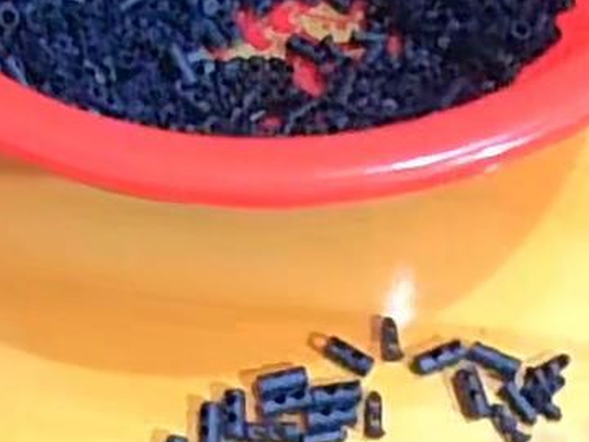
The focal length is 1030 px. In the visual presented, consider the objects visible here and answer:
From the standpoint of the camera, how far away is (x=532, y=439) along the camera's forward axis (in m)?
0.374

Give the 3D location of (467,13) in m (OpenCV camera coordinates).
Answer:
(0.069, -0.084, 0.436)

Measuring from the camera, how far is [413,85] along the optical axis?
1.404 ft

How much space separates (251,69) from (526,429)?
7.09 inches

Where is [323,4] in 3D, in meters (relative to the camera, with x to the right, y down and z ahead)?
(0.012, -0.094, 0.459)

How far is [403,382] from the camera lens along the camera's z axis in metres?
0.379

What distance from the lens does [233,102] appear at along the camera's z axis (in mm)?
423

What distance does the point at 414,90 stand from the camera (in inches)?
16.78

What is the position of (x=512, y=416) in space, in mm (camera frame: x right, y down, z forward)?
(77, 69, 376)

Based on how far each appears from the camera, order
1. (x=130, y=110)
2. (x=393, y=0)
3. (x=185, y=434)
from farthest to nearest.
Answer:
(x=393, y=0), (x=130, y=110), (x=185, y=434)

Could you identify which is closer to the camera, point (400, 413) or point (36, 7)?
point (400, 413)

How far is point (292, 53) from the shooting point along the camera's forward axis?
0.444 meters

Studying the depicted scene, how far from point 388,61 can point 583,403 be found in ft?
0.512

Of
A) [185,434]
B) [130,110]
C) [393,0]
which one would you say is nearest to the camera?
[185,434]

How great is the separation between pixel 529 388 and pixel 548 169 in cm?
10.3

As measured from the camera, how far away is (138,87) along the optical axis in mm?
416

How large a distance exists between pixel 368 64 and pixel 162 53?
85 millimetres

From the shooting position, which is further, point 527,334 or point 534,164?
point 534,164

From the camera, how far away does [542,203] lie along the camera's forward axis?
0.439m

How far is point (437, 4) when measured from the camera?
0.442 metres

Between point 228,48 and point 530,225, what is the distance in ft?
0.475

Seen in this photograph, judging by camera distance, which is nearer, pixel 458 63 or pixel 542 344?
pixel 542 344
